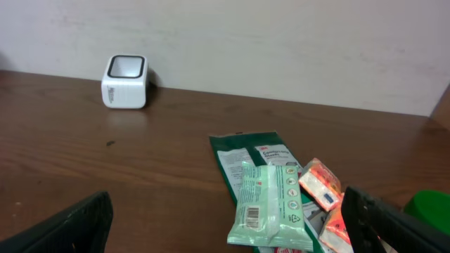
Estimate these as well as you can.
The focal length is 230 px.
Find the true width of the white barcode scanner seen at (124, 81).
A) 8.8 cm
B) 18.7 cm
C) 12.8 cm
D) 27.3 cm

A

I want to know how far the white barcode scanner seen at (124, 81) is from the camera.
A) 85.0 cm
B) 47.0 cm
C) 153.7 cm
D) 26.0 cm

B

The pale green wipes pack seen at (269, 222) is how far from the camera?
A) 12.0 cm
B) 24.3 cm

B

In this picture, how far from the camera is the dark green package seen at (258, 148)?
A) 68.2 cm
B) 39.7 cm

B

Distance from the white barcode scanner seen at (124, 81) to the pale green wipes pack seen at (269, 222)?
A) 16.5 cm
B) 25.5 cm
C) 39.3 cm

C

